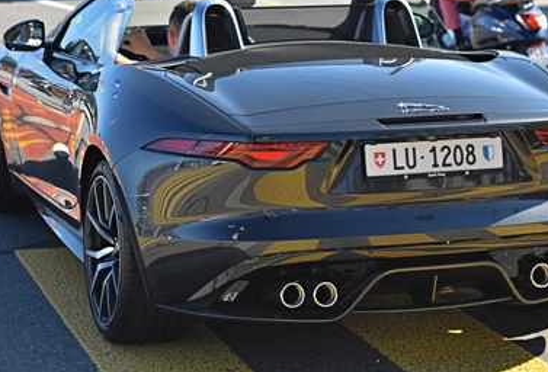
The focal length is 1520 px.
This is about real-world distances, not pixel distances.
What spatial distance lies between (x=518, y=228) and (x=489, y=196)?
0.46ft

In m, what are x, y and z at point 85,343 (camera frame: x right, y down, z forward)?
(-0.67, 0.56, 5.43)

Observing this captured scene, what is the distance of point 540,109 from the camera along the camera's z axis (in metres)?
5.04

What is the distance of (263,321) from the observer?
4.82 metres

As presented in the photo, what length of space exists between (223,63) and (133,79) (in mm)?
333

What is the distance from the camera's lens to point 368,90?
5053mm

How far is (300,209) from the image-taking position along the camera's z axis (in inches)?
187

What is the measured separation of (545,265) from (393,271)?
59 cm

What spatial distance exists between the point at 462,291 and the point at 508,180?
398 mm

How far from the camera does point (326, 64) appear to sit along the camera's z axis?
5.39m

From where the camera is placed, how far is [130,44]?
21.0 feet

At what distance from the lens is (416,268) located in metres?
4.78

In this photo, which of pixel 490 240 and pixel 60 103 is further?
pixel 60 103

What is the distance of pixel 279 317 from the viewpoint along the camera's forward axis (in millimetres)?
4833

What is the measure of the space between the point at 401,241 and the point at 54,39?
8.08ft

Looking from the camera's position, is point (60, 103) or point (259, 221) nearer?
point (259, 221)

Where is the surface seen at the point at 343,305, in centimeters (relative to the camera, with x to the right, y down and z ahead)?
(22, 38, 481)

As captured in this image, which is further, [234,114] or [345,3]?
[345,3]

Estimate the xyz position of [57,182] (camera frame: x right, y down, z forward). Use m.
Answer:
(-0.88, -0.01, 6.17)

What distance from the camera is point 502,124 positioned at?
4878 millimetres

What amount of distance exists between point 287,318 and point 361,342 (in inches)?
27.0
